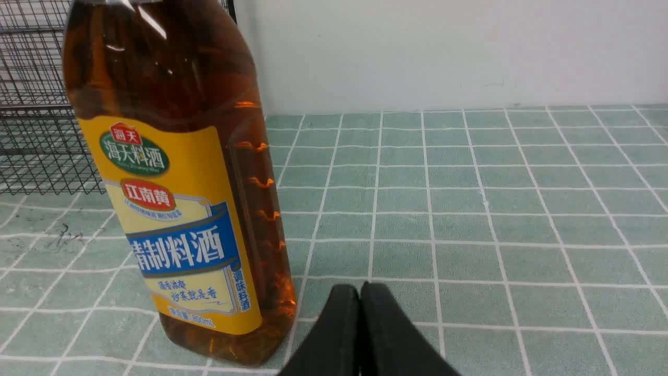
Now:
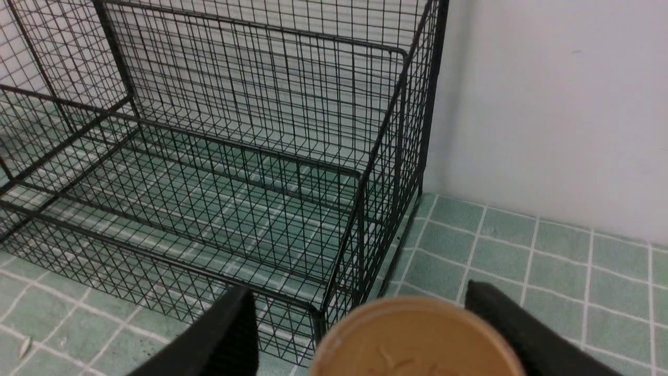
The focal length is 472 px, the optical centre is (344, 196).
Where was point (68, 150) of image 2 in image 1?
out of view
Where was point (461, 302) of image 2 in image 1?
[288, 164]
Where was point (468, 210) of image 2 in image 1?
[291, 118]
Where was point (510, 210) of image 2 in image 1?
[323, 113]
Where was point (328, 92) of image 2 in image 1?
hidden
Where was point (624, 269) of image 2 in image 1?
[404, 126]
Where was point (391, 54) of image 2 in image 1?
out of view
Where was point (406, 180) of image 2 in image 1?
hidden
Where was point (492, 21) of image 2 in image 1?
out of view
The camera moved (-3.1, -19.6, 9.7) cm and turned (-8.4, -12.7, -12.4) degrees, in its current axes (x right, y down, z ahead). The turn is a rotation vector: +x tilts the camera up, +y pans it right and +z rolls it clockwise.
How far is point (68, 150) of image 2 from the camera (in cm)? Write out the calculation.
In image 1: out of view, so can't triangulate
Depth ~ 60.4 cm
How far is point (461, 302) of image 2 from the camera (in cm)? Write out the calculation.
In image 1: (288, 164)
Lens distortion: small
Corrected for the turn = (288, 164) rotated by (8.4, 12.7, 12.4) degrees = (408, 93)
Disparity in y = 93 - 302 = -209 px
Pixels from centre = 93 - 196 = -103 px
Depth = (focal length * move down - pixels from centre * move ahead) / disparity = (472 * (-19.6) - (-103) * 9.7) / (-209) = (-9251.2 - (-999.1)) / (-209) = -8252.1 / (-209) = 39.5 cm
